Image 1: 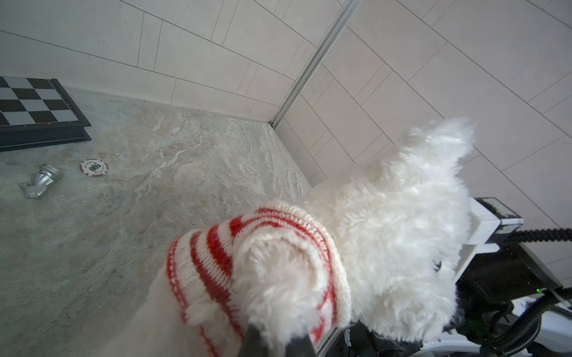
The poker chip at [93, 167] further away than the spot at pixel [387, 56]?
No.
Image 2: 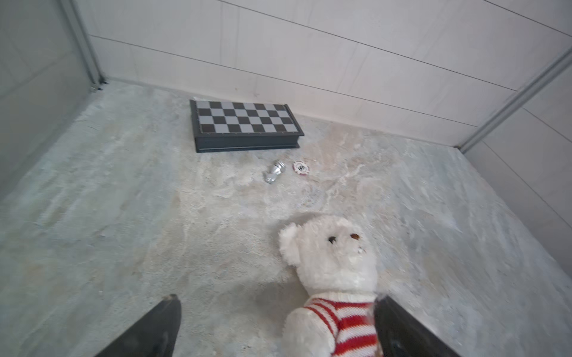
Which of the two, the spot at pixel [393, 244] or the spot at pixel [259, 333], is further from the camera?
It's the spot at pixel [393, 244].
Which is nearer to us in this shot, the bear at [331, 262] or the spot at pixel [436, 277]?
The bear at [331, 262], it seems.
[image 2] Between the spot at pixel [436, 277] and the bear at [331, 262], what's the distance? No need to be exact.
About 27 centimetres apart.
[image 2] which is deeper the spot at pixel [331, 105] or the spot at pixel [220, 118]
It would be the spot at pixel [331, 105].
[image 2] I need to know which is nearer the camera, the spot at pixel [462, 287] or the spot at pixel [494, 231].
Going with the spot at pixel [462, 287].
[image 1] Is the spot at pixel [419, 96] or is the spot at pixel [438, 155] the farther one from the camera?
The spot at pixel [419, 96], it's more distant.
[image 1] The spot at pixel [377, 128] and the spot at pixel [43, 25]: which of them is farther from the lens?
The farther one is the spot at pixel [377, 128].
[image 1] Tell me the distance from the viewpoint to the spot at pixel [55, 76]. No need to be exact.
That's 44 centimetres.
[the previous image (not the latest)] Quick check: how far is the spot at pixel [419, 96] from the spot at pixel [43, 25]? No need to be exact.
Straight line: 90 centimetres.
